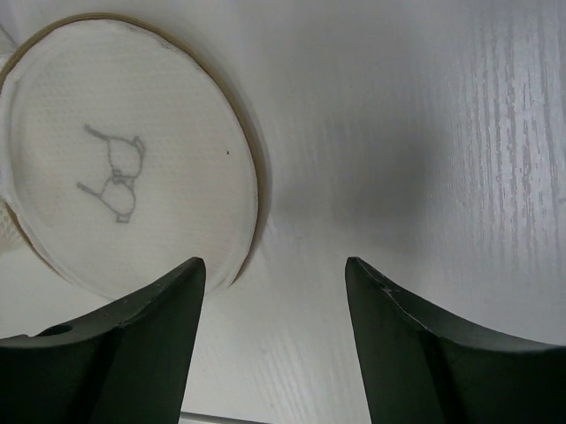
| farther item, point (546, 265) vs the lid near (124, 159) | The lid near (124, 159). |
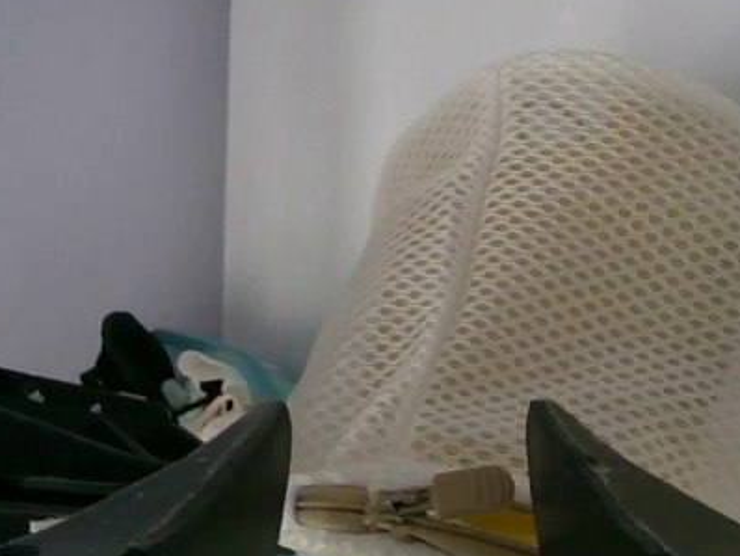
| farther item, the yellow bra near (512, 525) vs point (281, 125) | Point (281, 125). |
